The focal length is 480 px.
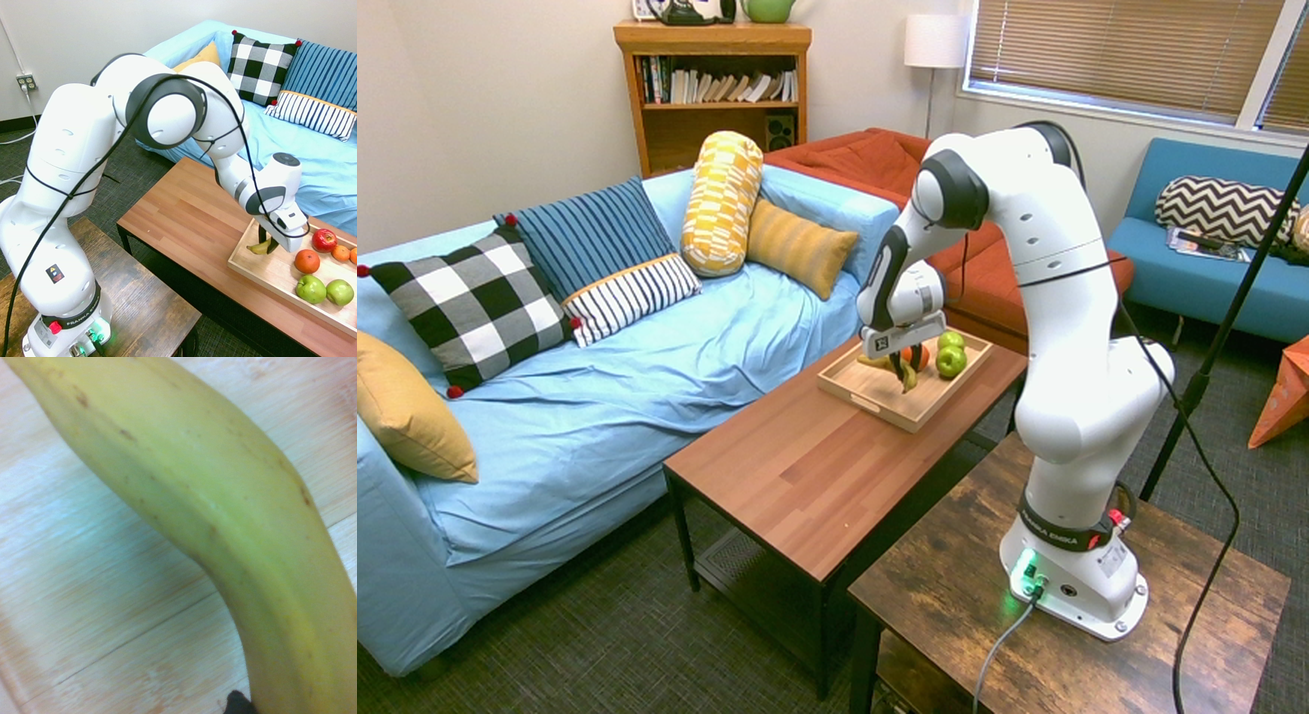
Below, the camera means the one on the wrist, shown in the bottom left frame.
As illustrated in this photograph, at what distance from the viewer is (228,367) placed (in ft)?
0.68

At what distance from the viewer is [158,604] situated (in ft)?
0.66

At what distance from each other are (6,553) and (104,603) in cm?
4.3

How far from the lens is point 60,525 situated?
0.640 ft

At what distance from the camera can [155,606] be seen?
0.20m

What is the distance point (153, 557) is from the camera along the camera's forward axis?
200mm

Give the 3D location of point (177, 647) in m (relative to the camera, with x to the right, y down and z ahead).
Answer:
(0.000, 0.047, 0.202)

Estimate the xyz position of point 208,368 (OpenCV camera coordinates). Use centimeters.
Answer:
(1.3, -7.2, 20.6)

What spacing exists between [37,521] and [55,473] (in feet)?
0.07

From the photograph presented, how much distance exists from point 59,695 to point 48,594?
0.04 metres

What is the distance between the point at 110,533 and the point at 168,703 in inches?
2.95

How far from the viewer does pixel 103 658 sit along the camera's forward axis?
0.20 metres

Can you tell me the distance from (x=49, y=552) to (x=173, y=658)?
0.220 ft

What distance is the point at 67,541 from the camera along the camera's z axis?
0.20 meters

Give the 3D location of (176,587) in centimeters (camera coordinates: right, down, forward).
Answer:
(-0.1, 2.2, 20.2)

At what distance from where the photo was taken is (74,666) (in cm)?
19.6

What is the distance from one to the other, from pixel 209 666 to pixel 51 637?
6.7cm

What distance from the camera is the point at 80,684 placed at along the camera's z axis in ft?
0.65
